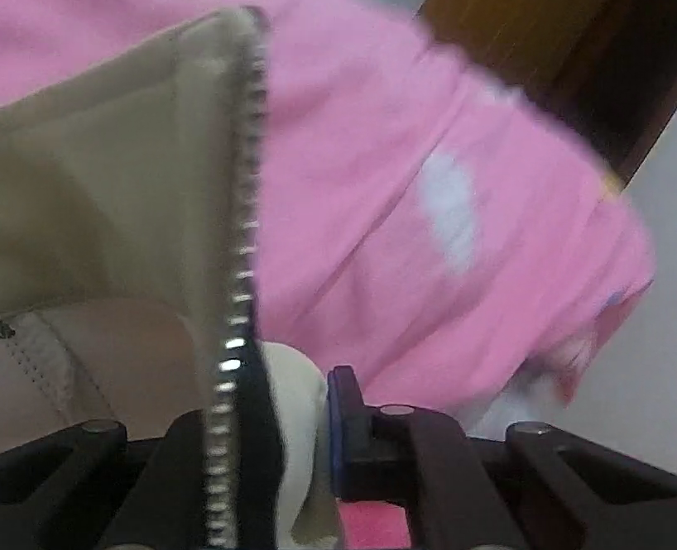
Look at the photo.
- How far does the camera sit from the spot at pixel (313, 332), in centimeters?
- Close to 32.0 centimeters.
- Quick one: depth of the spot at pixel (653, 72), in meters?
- About 1.812 meters.
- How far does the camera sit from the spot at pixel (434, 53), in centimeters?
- Its depth is about 46.5 centimeters.
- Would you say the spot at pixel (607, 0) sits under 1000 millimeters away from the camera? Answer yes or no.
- No
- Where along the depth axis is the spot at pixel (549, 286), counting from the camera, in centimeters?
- 48.2 centimeters from the camera.
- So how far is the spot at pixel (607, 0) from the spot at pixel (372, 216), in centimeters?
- I'd say 235.8 centimeters.
